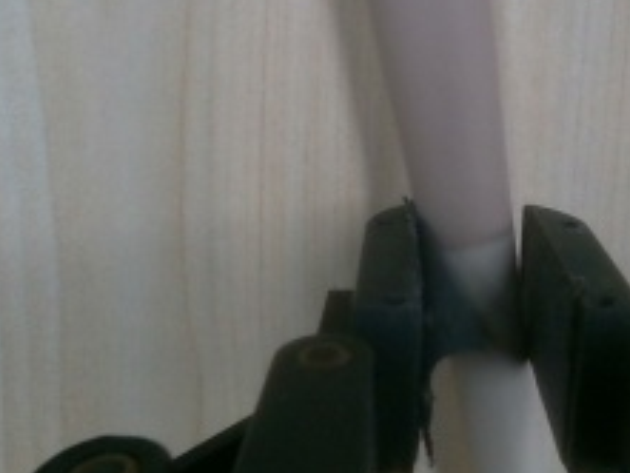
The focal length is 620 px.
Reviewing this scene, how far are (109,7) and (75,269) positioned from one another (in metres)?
0.04

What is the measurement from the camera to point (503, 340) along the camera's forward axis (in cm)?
9.2

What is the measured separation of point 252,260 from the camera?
0.11m

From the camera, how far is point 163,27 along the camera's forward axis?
103mm

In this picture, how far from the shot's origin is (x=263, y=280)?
0.11 meters

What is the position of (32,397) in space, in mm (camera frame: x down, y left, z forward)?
(28, 48, 116)

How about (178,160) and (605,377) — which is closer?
(605,377)

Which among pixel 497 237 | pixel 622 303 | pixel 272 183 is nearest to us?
pixel 622 303

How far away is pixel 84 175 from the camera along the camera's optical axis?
108 mm

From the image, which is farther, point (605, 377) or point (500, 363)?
point (500, 363)

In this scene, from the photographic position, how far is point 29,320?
113 mm

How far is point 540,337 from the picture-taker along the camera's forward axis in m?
0.08

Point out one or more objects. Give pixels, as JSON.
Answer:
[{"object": "pale pinkish-beige plastic utensil handle", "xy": [437, 44]}]

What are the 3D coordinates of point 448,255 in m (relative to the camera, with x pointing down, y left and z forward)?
(0.003, -0.020, 0.090)

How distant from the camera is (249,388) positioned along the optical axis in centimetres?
11.8

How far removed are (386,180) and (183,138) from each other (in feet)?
0.12

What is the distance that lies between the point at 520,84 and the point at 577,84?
0.01 m

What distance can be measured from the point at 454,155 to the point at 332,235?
3.4 cm
